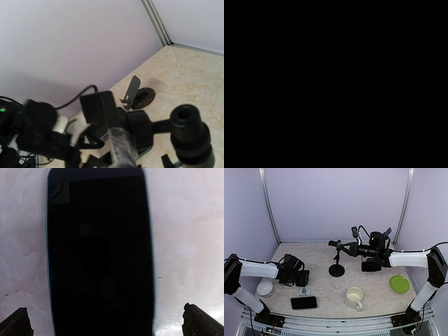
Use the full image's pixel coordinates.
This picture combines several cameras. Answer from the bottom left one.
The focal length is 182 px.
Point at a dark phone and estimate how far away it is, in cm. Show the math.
Position in the image: (100, 254)
Edges: (47, 255), (153, 255)
Size in the image = 153 − 47 = 106 px
Physical size ≈ 7.5 cm
Depth = focal length × physical size ÷ size in the image = 182 × 7.5 ÷ 106 = 12.9 cm
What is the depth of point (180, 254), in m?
0.13
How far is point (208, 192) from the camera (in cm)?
13.3
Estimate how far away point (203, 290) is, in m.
0.12
